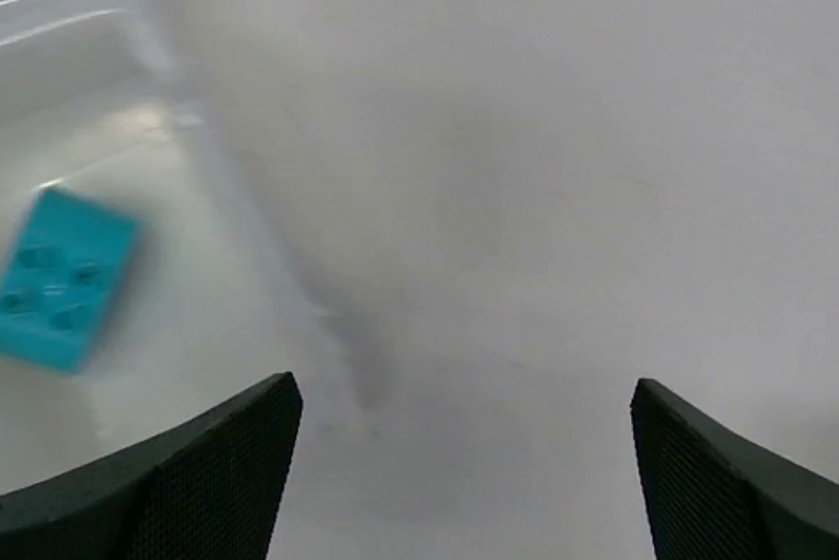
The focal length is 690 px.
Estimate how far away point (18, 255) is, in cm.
23.0
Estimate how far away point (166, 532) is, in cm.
9.2
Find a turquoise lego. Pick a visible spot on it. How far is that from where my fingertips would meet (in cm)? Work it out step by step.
Where the fingertips would meet: pixel (462, 387), depth ≈ 14.9 cm
Turquoise lego: pixel (63, 271), depth ≈ 23.9 cm
Ahead = object depth − fingertip depth = 23.9 − 14.9 = 9.0 cm
Right of the fingertips ≈ -14.4 cm
Down from the fingertips ≈ -3.0 cm
Distance = √(ahead² + right² + down²) = √(9.0² + (-14.4)² + (-3.0)²) = 17.2 cm
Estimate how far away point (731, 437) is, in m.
0.11
